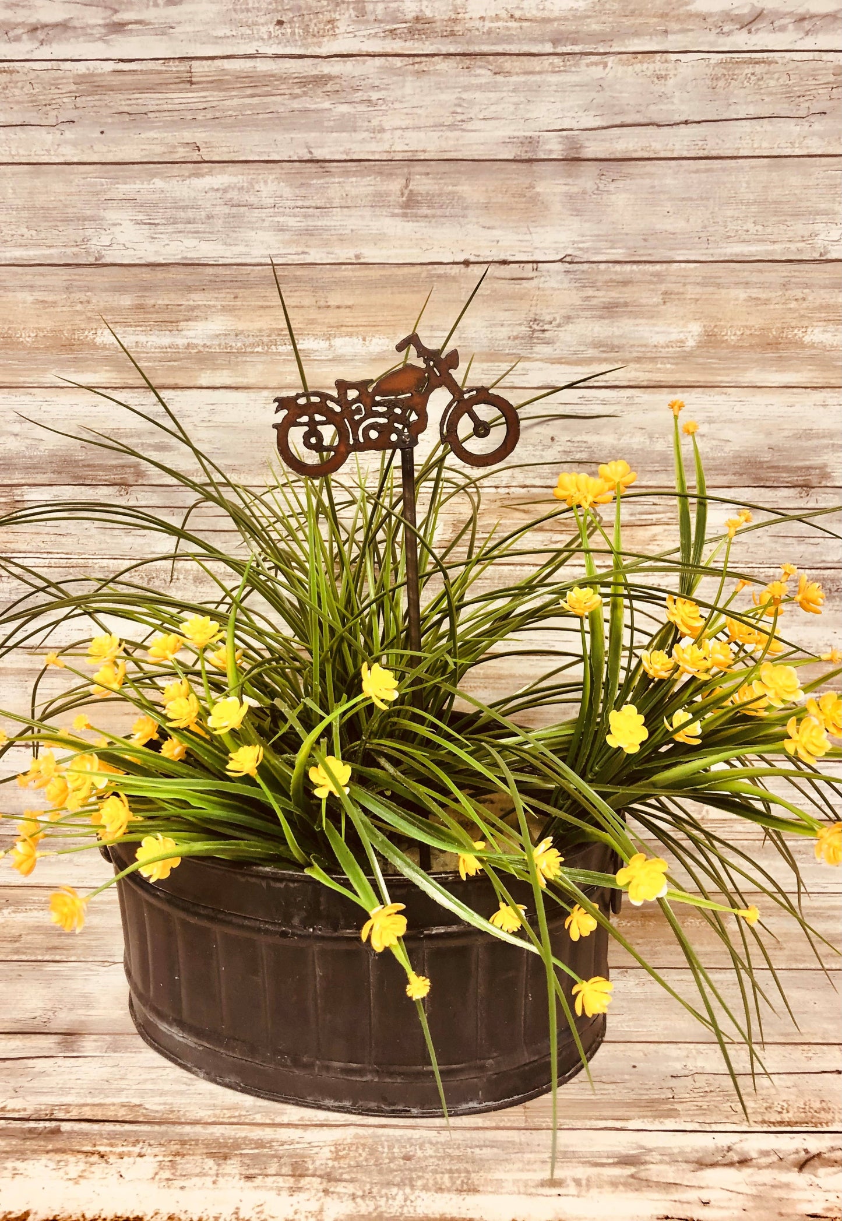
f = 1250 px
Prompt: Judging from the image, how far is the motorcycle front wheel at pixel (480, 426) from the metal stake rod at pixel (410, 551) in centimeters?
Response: 9cm

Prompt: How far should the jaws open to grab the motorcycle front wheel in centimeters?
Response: 5cm

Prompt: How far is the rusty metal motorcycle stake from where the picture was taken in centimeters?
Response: 75cm

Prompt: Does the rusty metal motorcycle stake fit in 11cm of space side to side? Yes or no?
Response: no

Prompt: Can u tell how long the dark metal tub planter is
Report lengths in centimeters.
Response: 29cm

